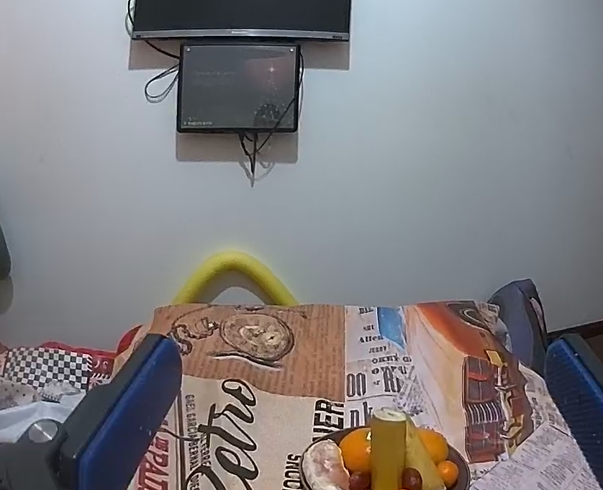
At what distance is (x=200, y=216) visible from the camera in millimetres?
1487

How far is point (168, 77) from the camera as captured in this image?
4.476 ft

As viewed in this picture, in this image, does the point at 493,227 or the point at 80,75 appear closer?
the point at 80,75

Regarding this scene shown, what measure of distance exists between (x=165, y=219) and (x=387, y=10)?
3.512ft

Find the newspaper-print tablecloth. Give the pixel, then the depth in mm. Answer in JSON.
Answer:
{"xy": [235, 468], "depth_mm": 473}

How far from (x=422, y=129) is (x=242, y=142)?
2.093 feet

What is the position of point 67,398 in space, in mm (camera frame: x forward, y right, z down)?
(753, -471, 306)

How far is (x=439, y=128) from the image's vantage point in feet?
4.979

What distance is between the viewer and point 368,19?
139.3 cm

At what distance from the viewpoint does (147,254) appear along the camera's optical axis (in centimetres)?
149.1

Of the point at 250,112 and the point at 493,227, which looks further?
the point at 493,227

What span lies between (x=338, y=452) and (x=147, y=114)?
50.01 inches

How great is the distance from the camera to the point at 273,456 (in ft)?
1.667

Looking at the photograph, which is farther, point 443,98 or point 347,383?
point 443,98

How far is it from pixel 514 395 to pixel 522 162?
4.177ft

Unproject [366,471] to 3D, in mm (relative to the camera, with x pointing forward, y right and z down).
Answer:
(434, 63, 248)

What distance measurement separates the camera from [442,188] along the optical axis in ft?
5.169

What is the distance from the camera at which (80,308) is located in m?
1.498
